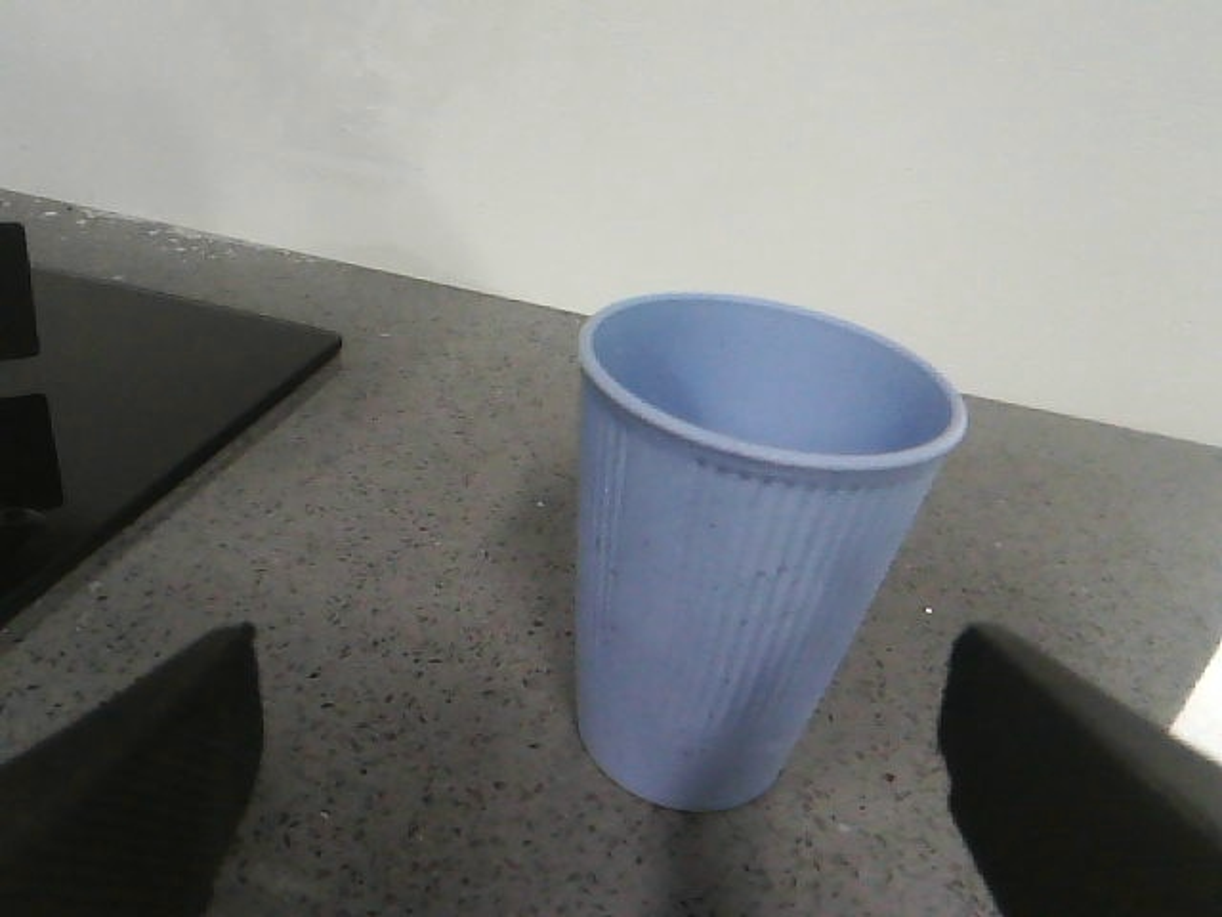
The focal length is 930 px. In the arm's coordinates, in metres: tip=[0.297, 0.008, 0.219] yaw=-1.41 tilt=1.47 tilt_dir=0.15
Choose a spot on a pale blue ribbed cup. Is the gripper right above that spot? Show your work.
Pale blue ribbed cup: at (753, 554)
Where the gripper would land: below the picture
Error right in the picture ≈ 0.025 m
Error up in the picture ≈ 0.050 m
Picture right, in the arm's axes = (cos(yaw), sin(yaw)) = (cos(-1.41), sin(-1.41)) = (0.160, -0.987)
Picture up, in the arm's axes = (-sin(yaw), cos(yaw)) = (0.987, 0.160)
Move = error right × picture right + error up × picture up = 0.025 × (0.160, -0.987) + 0.050 × (0.987, 0.160) = (0.053, -0.017) m
Target = tip + move = (0.297, 0.008) + (0.053, -0.017) = (0.350, -0.009) m
Length of the move = √(0.053² + (-0.017)²) = 0.056 m
Lined up (within 0.02 m)? 0.056 ≥ 0.02, so no
